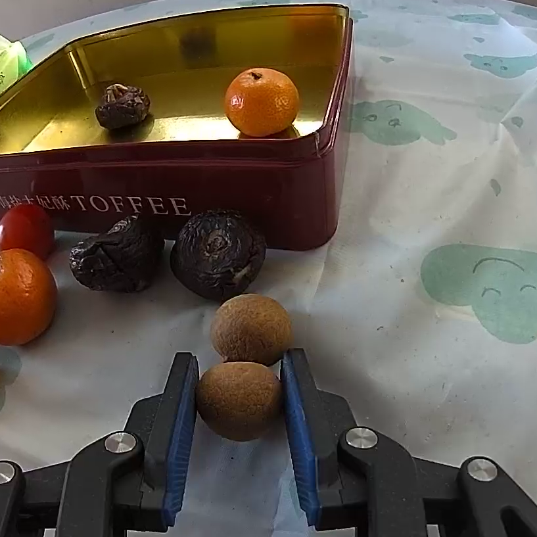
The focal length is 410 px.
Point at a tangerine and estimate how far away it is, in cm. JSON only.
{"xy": [261, 104], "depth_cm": 19.6}
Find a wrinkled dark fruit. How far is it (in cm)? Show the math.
Position in the image: (217, 255)
Edge pixels: (190, 289), (244, 218)
Size in the image = √((244 − 190)² + (289 − 218)²) = 89 px
Real size ≈ 3.1 cm
Depth = focal length × real size ÷ size in the image = 410 × 3.1 ÷ 89 = 14.3 cm
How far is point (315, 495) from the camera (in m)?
0.065
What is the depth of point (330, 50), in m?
0.251
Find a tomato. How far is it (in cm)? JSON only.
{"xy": [27, 228], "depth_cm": 17.2}
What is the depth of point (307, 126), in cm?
21.6
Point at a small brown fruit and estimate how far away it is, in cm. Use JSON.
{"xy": [239, 397], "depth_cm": 10.5}
